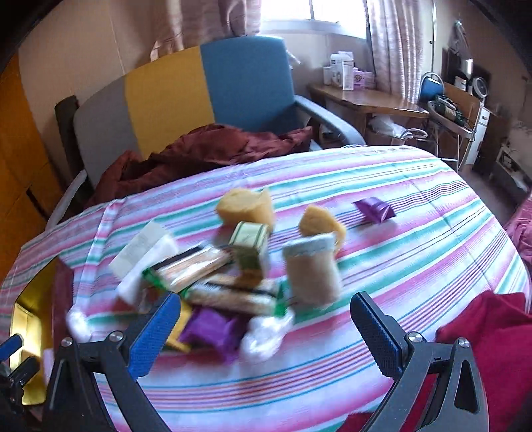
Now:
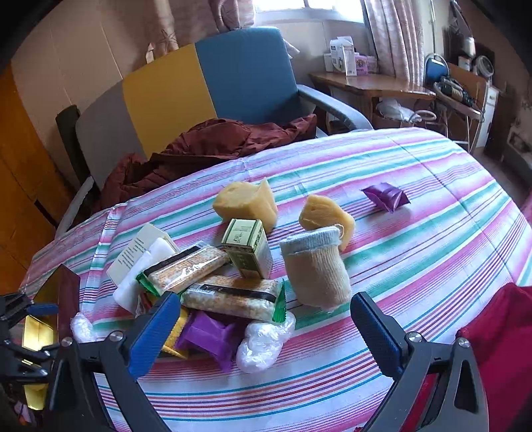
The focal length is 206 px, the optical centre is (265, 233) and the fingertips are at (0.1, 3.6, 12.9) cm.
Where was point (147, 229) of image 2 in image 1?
[152, 226]
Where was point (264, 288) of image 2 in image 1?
[264, 287]
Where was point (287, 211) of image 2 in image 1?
[284, 218]
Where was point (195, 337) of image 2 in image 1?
[198, 331]
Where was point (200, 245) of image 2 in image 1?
[202, 245]
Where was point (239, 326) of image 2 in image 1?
[241, 320]
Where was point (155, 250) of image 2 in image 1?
[160, 247]
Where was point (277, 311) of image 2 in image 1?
[278, 307]
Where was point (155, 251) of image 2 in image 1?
[161, 248]
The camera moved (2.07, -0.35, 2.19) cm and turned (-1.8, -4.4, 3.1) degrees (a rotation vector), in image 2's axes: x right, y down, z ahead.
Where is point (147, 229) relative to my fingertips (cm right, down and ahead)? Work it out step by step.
Same point in image 1: (152, 226)
Lens distortion: too large to triangulate
Estimated depth ≈ 24.8 cm
Right of the camera ≈ -16.1 cm
Down from the camera ≈ -0.5 cm
From the fingertips = (right, down, depth) - fingertips = (-16.1, -0.5, 24.8) - (0.1, 3.6, 12.9) = (-16.2, -4.1, 11.9) cm
Between the fingers? no
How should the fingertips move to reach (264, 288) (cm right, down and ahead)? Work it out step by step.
Same point in image 1: (264, 287)
Lens distortion: small
With the camera's turn undone = (264, 287) rotated by (1.8, 4.4, -3.1) degrees = (283, 280)
Disparity in x = 283 - 264 = 19 px
Pixels from centre = 283 - 265 = 18 px
Depth = (focal length · move right - pixels from centre · move ahead) / disparity = (206 · 2.07 - 18 · 2.19) / 19 = (426.42 - 39.42) / 19 = 387 / 19 = 20.4 cm
Right of the camera ≈ -0.1 cm
Down from the camera ≈ 5.7 cm
From the fingertips = (right, down, depth) - fingertips = (-0.1, 5.7, 20.4) - (0.1, 3.6, 12.9) = (-0.2, 2.1, 7.5) cm
Between the fingers? no
